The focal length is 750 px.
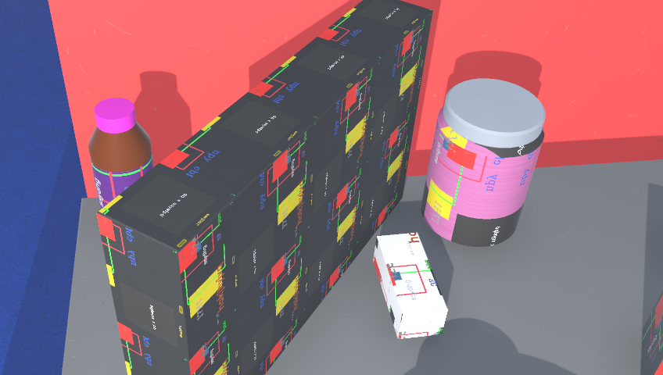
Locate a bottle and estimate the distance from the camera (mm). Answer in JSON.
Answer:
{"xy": [118, 148], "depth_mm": 578}

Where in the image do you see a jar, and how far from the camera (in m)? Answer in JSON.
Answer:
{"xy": [482, 161], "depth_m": 0.575}

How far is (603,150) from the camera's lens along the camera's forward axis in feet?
2.78

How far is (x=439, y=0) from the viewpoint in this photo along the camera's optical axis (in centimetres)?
68.5

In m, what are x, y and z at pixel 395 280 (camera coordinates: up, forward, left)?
(-0.070, 0.565, -0.048)

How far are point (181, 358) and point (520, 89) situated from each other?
35.4cm

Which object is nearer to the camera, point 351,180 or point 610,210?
point 351,180

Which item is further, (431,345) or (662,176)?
(662,176)

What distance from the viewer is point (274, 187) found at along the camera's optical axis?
42.5 cm

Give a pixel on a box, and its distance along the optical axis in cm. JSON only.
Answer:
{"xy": [409, 286], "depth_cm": 56.1}

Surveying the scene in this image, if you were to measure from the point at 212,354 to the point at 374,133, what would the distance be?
0.20 meters

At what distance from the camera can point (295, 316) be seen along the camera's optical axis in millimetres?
540

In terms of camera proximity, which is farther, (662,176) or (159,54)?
(662,176)

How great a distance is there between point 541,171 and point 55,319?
1.14 m

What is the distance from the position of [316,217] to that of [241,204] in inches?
4.52

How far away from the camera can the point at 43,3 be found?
252.0cm

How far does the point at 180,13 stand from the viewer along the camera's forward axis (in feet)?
2.13

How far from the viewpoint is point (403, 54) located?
537 mm

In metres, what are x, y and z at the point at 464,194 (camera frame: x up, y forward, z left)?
(-0.005, 0.600, -0.107)

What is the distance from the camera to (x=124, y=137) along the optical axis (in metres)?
0.58
